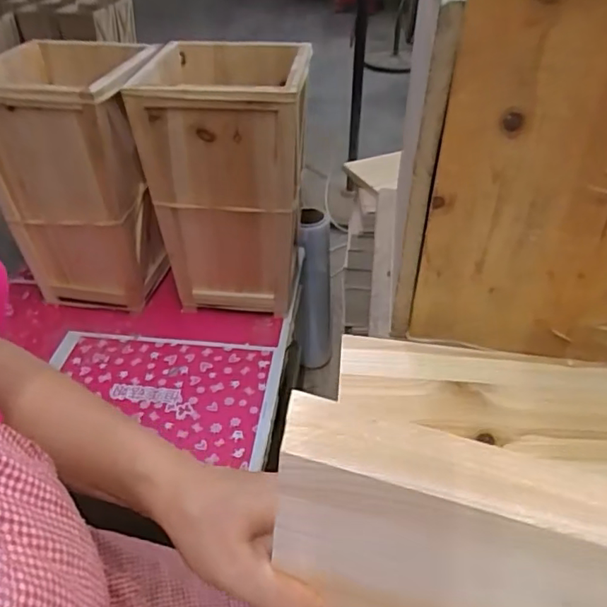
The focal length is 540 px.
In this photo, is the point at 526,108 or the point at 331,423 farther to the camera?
the point at 526,108

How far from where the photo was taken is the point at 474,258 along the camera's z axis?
1.825ft

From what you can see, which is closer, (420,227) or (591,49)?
(591,49)

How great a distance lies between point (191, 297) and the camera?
1.035 metres

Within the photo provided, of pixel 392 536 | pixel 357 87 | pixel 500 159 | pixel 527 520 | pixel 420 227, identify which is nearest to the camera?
pixel 527 520

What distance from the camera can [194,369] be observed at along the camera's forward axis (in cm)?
95.0

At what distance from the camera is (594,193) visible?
1.603 ft

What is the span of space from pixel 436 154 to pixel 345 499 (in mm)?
347

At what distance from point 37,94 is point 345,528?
76.3 cm

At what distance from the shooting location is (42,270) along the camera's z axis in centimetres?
100.9

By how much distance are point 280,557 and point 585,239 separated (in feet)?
1.335

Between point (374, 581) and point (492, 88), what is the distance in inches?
14.76

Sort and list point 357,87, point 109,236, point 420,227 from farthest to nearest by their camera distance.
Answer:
point 357,87, point 109,236, point 420,227

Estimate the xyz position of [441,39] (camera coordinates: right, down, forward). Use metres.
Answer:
(0.114, -0.218, 0.436)

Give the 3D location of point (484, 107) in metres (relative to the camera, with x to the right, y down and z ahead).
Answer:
(0.153, -0.167, 0.453)

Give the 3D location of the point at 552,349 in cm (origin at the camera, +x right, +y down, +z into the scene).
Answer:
(27.1, 4.9, 60.1)

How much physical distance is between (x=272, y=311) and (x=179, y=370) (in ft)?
0.686

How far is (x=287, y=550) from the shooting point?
0.949ft

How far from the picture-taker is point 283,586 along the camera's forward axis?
0.292 metres

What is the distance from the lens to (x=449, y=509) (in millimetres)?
236

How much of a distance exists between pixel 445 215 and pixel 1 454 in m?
0.425

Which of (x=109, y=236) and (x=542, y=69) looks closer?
(x=542, y=69)

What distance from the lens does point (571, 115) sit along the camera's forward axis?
446 mm
